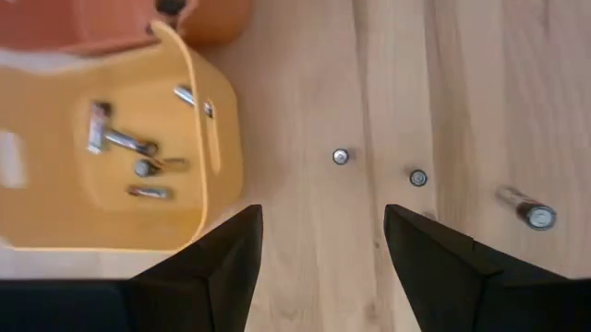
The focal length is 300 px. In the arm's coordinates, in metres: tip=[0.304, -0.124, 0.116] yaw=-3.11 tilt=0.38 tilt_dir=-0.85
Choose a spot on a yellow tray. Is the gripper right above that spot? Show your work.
Yellow tray: at (220, 138)
Spot straight below the gripper: (351, 184)
Gap right in the picture ≈ -0.089 m
Gap up in the picture ≈ 0.035 m
Picture right, in the arm's axes = (cos(yaw), sin(yaw)) = (cos(-3.11), sin(-3.11)) = (-1.000, -0.032)
Picture up, in the arm's axes = (-sin(yaw), cos(yaw)) = (0.032, -1.000)
Move = gap right * picture right + gap up * picture up = -0.089 * (-1.000, -0.032) + 0.035 * (0.032, -1.000) = (0.090, -0.032) m
Target = tip + move = (0.304, -0.124) + (0.090, -0.032) = (0.394, -0.156) m
Length of the move = sqrt(0.090^2 + (-0.032)^2) = 0.096 m
Lined up (within 0.02 m)? 0.096 >= 0.02, so no
